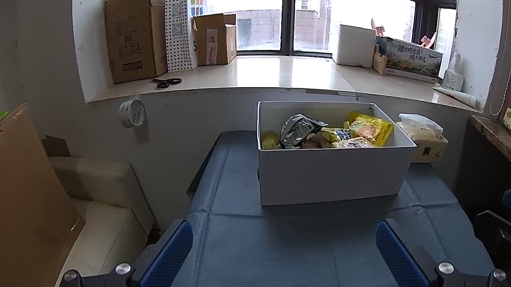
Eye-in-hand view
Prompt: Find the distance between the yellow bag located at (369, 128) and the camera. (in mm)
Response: 476mm

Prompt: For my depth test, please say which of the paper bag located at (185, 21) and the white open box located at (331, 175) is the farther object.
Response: the paper bag

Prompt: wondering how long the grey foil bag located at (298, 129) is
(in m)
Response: 0.087m

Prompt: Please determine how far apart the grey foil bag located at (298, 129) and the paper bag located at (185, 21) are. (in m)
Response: 0.625m

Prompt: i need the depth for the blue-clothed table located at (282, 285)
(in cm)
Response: 27.3cm

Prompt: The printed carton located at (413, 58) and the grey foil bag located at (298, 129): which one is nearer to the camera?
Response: the grey foil bag

